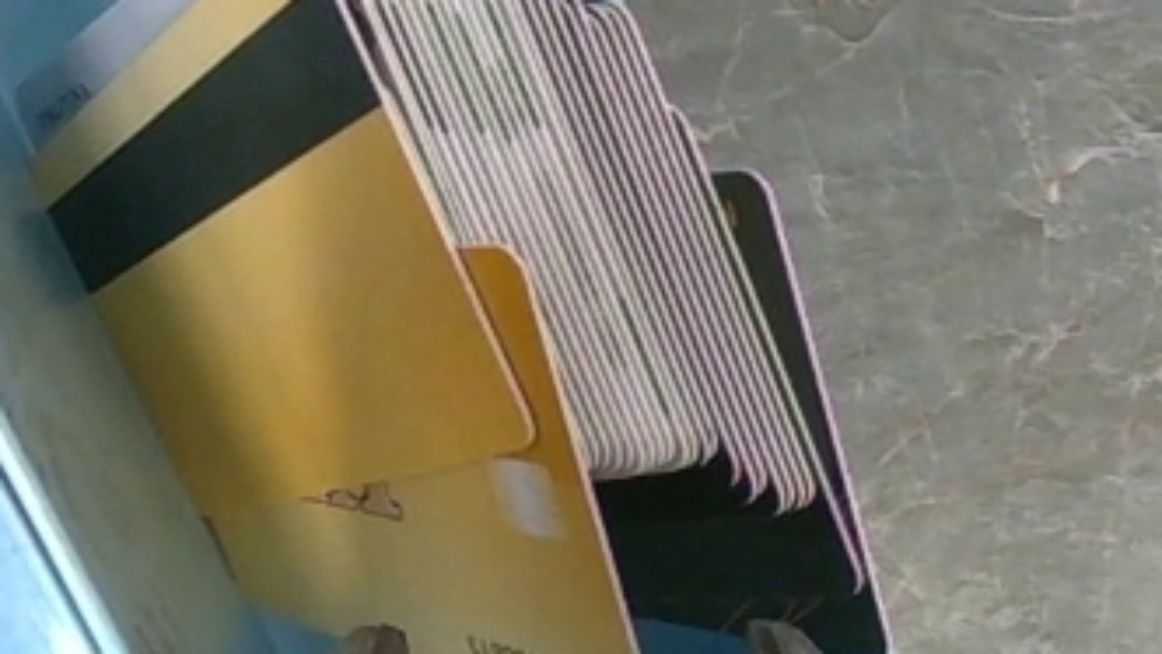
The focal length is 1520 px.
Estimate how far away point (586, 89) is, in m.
0.143
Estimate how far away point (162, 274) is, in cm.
18.7
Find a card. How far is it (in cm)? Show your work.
Pixel: (232, 187)
Opposite edges: (163, 33), (365, 480)
Size in pixels = sqrt((365 - 163)^2 + (480 - 33)^2) = 491 px
Real size ≈ 5.4 cm
Depth = focal length * real size / size in pixels = 1520 * 5.4 / 491 = 16.7 cm
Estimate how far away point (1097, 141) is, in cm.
22.6
